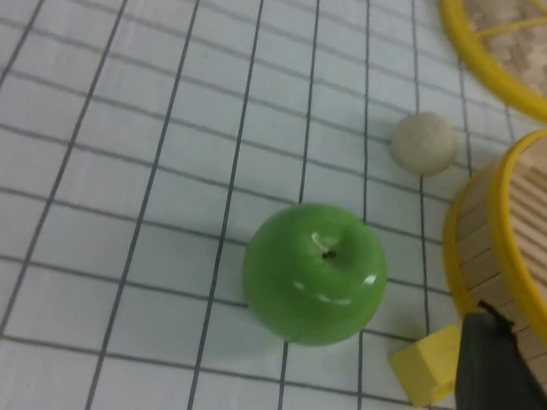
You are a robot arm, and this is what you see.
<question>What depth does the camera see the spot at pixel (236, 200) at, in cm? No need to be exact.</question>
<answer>37 centimetres</answer>
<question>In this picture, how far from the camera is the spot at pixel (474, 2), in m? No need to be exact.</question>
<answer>0.55 metres</answer>
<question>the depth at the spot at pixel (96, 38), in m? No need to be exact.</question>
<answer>0.39 metres</answer>
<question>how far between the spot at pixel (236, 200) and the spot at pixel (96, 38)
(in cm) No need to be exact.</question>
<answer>14 centimetres</answer>
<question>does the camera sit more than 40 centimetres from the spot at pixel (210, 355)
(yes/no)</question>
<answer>No</answer>
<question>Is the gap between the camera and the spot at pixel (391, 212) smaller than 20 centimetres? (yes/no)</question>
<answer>No</answer>
